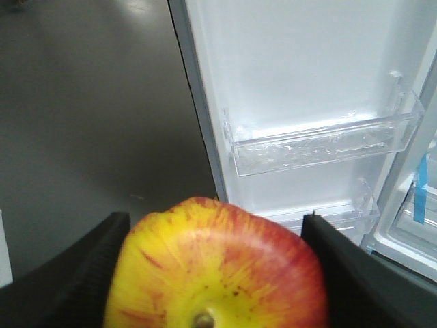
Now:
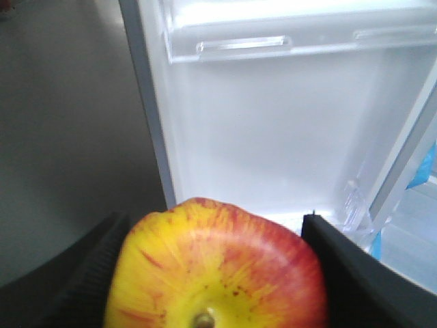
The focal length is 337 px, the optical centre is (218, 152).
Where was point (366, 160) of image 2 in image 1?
[411, 45]
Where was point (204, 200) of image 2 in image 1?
moved
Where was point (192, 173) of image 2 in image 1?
[222, 71]
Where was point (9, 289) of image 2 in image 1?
on the gripper
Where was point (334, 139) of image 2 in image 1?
[375, 21]
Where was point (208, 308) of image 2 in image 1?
moved
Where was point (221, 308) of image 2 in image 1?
moved
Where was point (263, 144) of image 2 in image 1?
[297, 33]
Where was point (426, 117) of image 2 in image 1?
out of view
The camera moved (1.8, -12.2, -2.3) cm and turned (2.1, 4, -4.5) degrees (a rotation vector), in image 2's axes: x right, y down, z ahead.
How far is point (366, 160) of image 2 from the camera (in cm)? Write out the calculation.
In image 1: (411, 45)
Lens distortion: small
Without the rotation = (411, 45) rotated by (-2.1, -4, 4.5) degrees = (386, 76)
Shift in y = 76 − 160 = -84 px
Pixels from centre = 76 − 152 = -76 px
Depth = (focal length × move down − pixels from centre × move ahead) ÷ shift = (337 × (-12.2) − (-76) × (-2.3)) ÷ (-84) = (-4111.4 − 174.8) ÷ (-84) = -4286.2 ÷ (-84) = 51.0 cm
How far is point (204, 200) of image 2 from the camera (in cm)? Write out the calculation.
In image 1: it moved, so can't triangulate
Depth ≈ 10.2 cm
